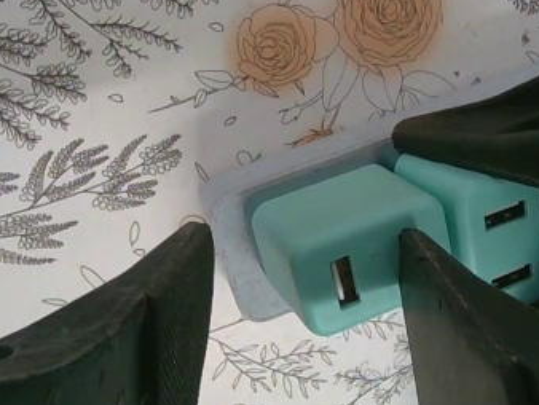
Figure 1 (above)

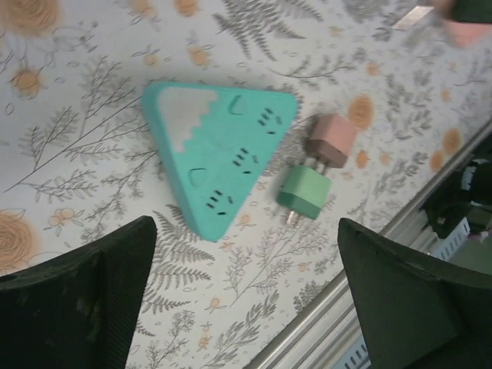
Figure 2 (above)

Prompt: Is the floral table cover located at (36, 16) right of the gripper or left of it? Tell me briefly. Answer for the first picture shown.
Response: left

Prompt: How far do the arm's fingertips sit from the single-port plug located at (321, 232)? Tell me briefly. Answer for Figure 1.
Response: Roughly 0.7 centimeters.

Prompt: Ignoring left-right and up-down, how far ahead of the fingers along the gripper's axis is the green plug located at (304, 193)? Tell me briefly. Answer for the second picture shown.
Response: The green plug located at (304, 193) is 10.5 centimeters ahead.

